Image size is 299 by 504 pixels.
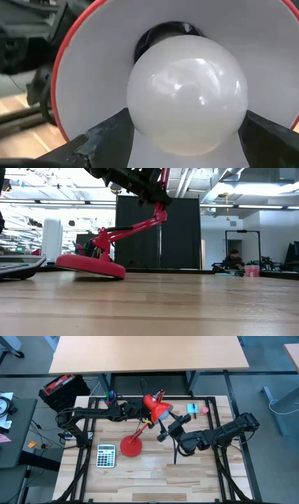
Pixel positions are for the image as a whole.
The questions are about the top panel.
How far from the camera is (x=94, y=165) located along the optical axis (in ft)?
0.206

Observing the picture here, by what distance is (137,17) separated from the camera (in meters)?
0.104

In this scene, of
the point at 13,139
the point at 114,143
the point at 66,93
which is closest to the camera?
the point at 114,143

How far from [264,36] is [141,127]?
0.266ft

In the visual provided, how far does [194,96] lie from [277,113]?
7.2 cm

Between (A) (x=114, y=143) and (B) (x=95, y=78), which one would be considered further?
(B) (x=95, y=78)

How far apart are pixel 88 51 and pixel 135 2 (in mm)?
34

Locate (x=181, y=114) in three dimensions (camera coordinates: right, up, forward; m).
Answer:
(0.013, -0.013, 0.085)

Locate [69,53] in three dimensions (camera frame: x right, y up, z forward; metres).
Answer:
(-0.038, 0.014, 0.103)

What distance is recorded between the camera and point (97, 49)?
110mm

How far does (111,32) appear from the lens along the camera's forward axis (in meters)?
0.107

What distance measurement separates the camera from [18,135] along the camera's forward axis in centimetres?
58.9

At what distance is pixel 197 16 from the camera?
0.353ft

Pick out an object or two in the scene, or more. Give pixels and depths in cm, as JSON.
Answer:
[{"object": "lightbulb", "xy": [185, 95], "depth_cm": 8.5}]

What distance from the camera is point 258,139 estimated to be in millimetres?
81

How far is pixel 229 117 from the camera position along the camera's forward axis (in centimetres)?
8.5

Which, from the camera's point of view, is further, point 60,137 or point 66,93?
point 60,137

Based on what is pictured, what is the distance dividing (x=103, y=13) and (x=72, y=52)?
0.024m
